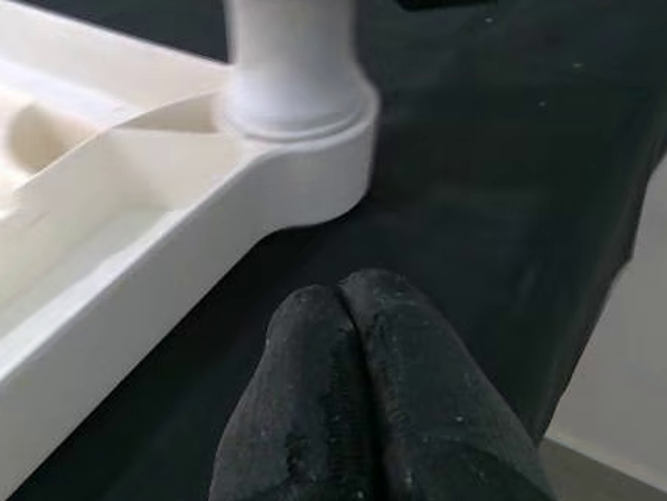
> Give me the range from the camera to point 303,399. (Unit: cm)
6.7 cm.
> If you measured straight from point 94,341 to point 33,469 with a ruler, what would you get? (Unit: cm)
3.4 cm.
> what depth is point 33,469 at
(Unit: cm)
15.2 cm.
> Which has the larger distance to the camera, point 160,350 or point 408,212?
Point 408,212.
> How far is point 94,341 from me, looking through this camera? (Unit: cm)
15.5 cm.
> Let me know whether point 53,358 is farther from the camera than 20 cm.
No.
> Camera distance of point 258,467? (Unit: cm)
6.2 cm.
